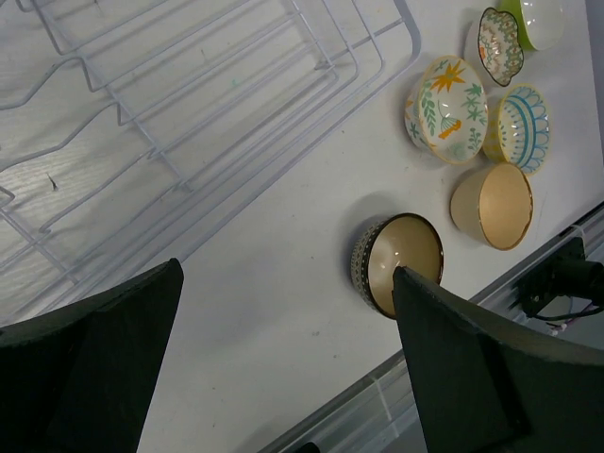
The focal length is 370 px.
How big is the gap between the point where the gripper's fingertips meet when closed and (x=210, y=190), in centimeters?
21.2

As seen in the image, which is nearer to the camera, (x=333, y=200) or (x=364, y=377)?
(x=333, y=200)

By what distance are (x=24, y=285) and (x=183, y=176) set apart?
0.146 metres

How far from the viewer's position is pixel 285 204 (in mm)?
378

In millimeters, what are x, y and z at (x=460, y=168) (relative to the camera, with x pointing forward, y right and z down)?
(510, 221, -84)

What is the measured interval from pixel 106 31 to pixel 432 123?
374mm

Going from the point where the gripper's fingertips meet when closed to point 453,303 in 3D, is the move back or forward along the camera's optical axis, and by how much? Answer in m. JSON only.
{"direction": "back", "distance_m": 0.047}

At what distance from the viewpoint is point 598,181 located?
718 millimetres

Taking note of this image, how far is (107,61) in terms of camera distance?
0.293 metres

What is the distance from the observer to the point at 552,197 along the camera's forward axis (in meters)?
0.635

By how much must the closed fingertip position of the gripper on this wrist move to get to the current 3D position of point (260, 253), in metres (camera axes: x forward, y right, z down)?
(0.218, -0.034, 0.007)

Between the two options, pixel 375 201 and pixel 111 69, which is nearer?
pixel 111 69

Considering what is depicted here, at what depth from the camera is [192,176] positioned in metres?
0.330

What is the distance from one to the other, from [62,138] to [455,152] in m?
0.413

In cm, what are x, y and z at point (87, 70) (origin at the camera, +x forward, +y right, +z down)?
(28.6, -16.7, -12.4)

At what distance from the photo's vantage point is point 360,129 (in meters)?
0.421

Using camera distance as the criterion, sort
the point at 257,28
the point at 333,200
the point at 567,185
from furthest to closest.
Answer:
the point at 567,185 > the point at 333,200 > the point at 257,28

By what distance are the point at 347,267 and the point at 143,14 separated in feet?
1.023

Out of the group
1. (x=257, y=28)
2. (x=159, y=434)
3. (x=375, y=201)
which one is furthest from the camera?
(x=375, y=201)

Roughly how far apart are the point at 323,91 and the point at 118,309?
344 millimetres

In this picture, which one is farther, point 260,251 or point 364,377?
point 364,377

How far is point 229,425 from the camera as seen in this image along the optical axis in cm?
35.9

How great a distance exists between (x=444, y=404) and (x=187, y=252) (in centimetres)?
27.5

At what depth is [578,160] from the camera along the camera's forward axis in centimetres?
67.5

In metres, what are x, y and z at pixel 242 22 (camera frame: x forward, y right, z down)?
(0.346, -0.055, -0.196)

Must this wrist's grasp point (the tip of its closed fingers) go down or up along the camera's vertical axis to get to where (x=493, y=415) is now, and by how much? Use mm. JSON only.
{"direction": "down", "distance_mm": 19}

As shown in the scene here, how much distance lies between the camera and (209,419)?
1.146ft
